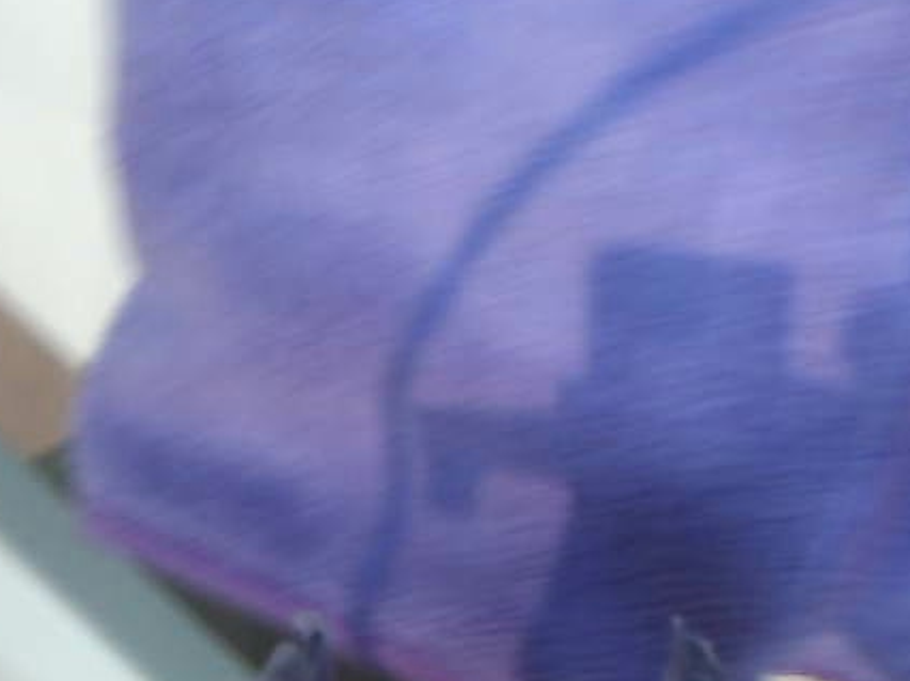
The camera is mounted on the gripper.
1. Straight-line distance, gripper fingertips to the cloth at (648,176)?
6.3 cm
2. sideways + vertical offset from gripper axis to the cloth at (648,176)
right 1.5 cm, then up 2.2 cm
